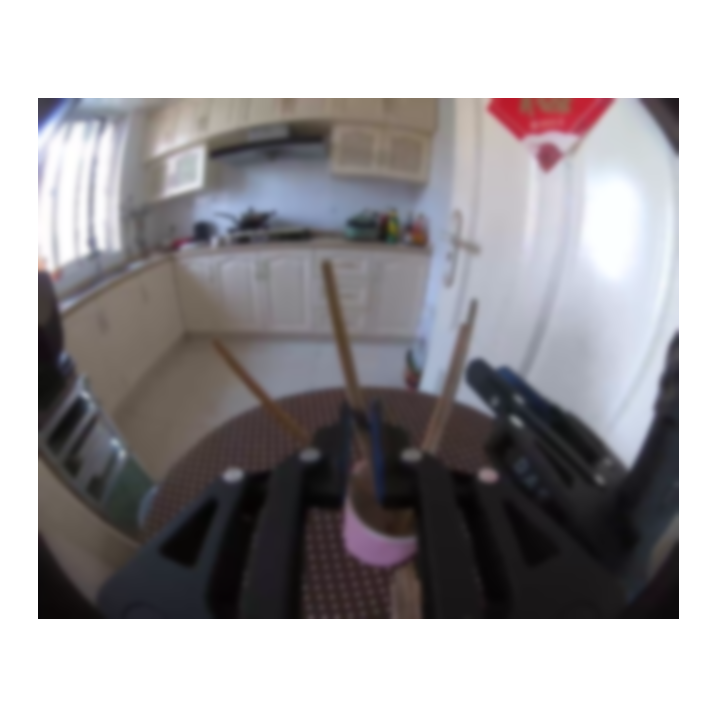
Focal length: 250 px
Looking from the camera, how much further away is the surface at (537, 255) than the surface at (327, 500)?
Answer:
31.1 centimeters
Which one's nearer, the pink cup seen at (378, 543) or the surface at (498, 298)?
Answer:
the pink cup seen at (378, 543)
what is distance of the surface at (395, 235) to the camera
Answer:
169.8 centimeters
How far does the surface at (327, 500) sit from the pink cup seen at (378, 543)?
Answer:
10.5 centimeters
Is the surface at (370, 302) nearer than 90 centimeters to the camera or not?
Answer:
nope
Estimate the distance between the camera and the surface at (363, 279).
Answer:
168.7 centimeters
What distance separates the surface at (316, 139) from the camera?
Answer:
122.1 centimeters
